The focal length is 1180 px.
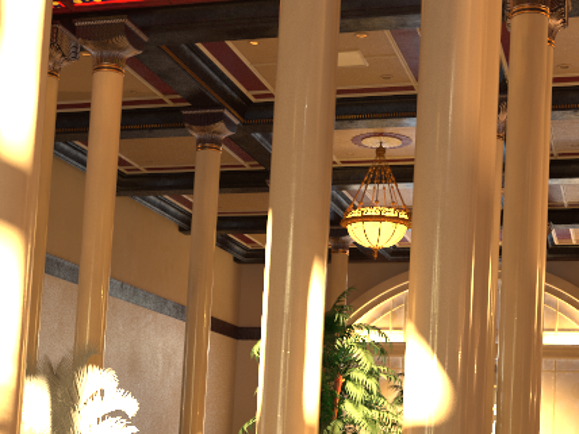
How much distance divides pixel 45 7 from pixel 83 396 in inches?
372

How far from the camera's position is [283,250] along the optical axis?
6.57 m

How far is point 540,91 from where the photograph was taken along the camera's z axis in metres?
11.3

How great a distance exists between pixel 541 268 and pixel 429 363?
5883mm

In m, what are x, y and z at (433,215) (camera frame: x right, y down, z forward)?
(0.78, 0.00, 6.38)

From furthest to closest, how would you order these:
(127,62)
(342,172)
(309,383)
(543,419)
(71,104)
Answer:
(543,419), (342,172), (71,104), (127,62), (309,383)

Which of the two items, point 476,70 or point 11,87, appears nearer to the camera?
point 11,87

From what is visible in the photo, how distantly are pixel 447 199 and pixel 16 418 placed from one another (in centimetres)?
357

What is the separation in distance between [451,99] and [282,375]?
68.5 inches

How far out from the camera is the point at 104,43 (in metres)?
13.6

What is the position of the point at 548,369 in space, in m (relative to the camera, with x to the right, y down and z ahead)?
(6.10, 3.57, 27.32)

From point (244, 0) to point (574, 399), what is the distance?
654 inches

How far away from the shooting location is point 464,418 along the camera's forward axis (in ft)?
20.4

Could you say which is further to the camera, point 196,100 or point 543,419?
point 543,419

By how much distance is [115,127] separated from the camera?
531 inches

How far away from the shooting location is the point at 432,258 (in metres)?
6.33

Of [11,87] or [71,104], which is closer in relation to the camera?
[11,87]

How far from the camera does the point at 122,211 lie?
23.0 metres

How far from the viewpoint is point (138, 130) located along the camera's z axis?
18043 millimetres

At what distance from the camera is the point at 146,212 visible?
2414 centimetres

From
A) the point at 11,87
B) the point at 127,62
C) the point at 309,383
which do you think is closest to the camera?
the point at 11,87

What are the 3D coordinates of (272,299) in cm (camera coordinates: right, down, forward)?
(-8, 46, 655)

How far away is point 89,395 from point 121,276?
34.4 feet
